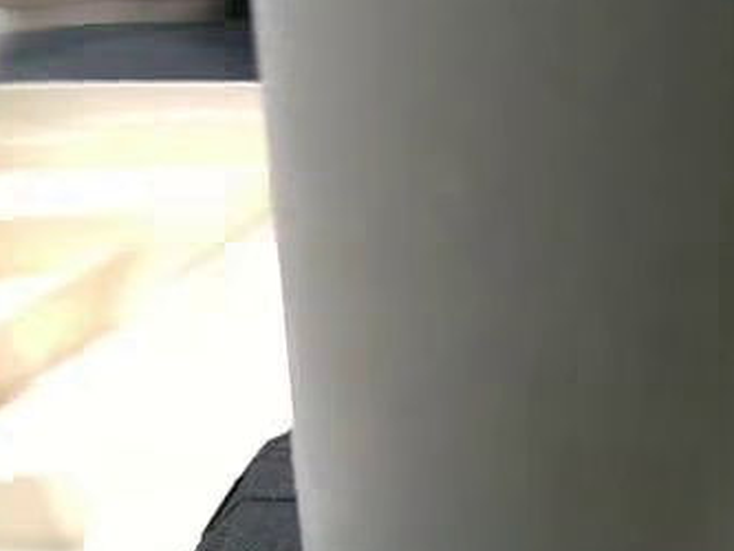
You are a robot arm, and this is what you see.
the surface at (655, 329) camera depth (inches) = 2
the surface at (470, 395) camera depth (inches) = 2
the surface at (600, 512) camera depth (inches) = 2
